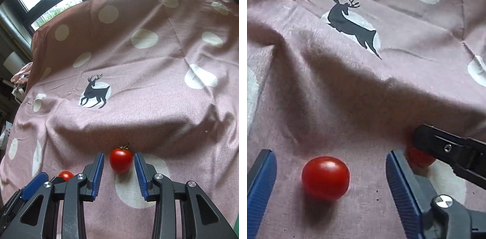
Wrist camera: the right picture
Edge to edge, how wide is the stemless tomato at <325, 178>? Report lengths in cm.
About 3 cm
How distant is the pink cloth at <295, 82> from the stemless tomato at <325, 178>? Report lengths in cm.
About 6 cm
